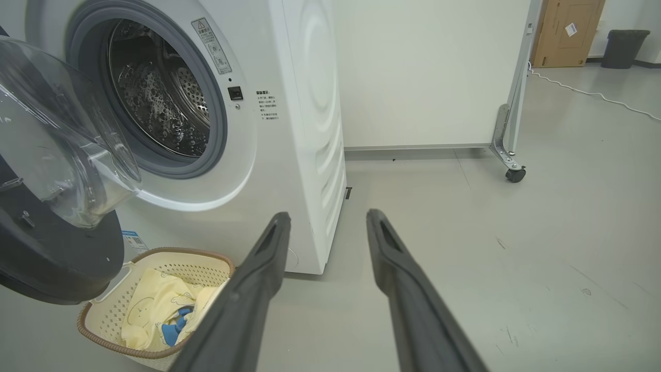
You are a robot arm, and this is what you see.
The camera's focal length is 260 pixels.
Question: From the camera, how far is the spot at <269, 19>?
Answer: It's 34 centimeters away.

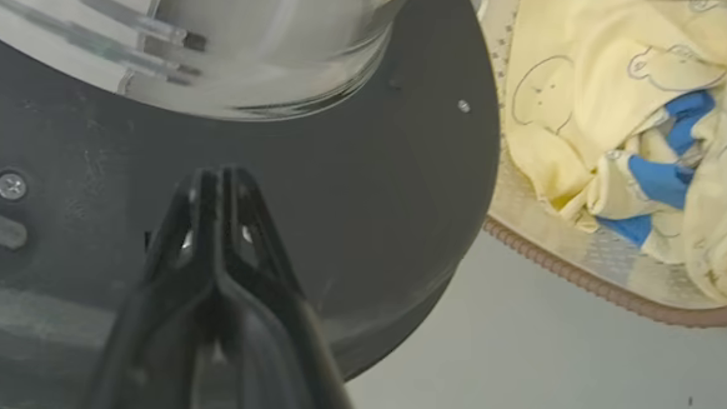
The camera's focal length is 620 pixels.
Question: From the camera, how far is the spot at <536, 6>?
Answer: It's 55 centimeters away.

